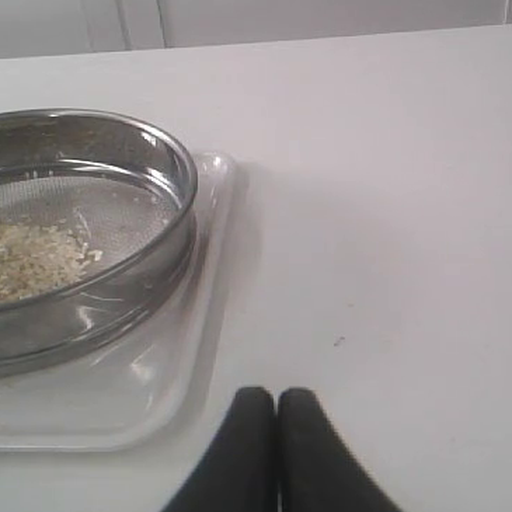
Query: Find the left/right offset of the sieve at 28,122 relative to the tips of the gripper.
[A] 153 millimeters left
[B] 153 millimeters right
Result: [A]
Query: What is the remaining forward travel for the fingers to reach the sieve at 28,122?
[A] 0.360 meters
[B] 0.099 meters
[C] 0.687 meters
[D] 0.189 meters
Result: [A]
